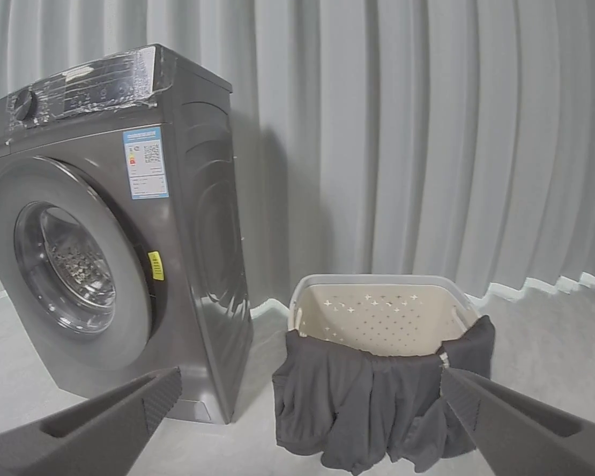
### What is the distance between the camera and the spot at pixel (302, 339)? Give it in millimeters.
Around 460 mm.

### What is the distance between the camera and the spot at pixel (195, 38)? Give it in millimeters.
Around 800 mm.

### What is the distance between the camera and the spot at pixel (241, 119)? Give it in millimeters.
Around 874 mm.

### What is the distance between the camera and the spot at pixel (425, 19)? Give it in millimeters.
Around 745 mm.

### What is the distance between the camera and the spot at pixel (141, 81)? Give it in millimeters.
Around 348 mm.

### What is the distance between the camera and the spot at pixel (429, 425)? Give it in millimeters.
Around 439 mm.

